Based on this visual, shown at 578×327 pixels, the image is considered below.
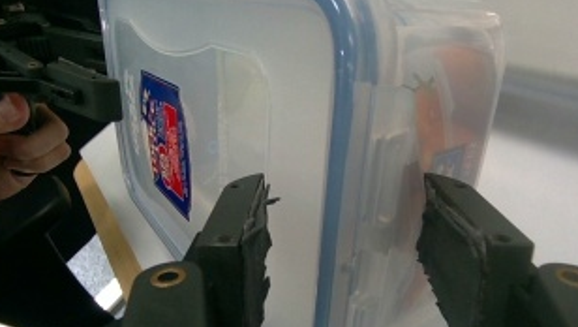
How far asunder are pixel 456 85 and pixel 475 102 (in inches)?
0.78

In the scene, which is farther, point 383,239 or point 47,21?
point 47,21

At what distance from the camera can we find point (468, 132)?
5.36 inches

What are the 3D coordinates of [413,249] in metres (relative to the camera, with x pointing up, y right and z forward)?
(-0.027, 0.040, 0.127)

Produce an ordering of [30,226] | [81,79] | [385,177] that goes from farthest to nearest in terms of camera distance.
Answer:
[30,226] → [81,79] → [385,177]

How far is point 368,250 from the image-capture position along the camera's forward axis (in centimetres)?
10.3

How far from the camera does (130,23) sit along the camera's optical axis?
0.218 metres

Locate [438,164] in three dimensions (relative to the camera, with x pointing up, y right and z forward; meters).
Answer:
(0.000, 0.046, 0.123)

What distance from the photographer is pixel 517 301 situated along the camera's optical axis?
6.9 cm

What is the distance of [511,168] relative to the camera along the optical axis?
0.743ft

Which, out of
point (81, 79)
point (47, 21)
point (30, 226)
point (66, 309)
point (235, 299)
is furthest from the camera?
point (66, 309)

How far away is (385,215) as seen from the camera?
10.3 centimetres

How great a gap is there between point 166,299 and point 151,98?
0.568 ft

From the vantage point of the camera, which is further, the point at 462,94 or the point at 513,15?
the point at 513,15

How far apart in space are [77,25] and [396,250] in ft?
0.870

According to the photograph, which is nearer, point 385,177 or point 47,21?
point 385,177

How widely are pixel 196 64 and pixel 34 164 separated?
0.200 meters

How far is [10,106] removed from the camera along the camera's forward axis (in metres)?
0.244

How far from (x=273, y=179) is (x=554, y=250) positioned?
0.150 meters

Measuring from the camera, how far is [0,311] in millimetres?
428

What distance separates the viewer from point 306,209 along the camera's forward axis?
11.1 centimetres

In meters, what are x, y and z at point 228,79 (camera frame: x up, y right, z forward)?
(0.030, -0.022, 0.152)

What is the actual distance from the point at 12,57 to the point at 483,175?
272mm
